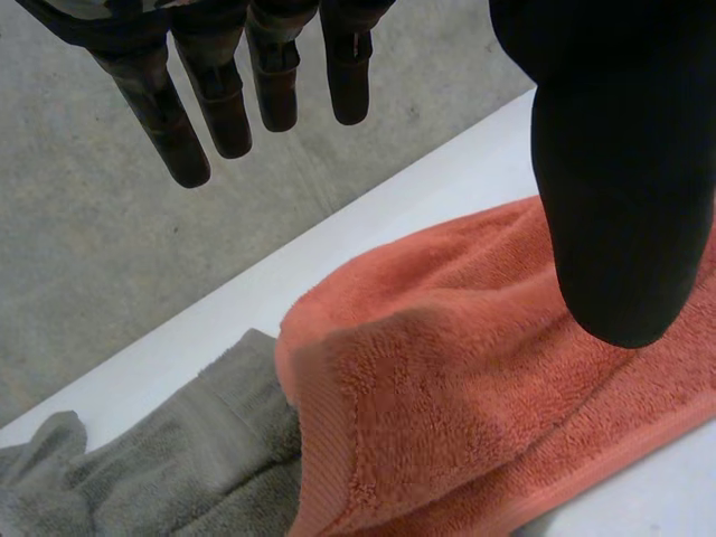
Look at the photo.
Question: Now determine: the spot at [206, 331] or the spot at [52, 510], which is farther from the camera?
[A] the spot at [52, 510]
[B] the spot at [206, 331]
Answer: B

Question: Find the depth of the spot at [151, 519].
[A] 24 centimetres
[B] 6 centimetres
[C] 15 centimetres
[D] 10 centimetres
Answer: A

Question: Does the spot at [144, 373] appear closer to the camera than the spot at [392, 129] in this picture?
[A] No
[B] Yes
Answer: B

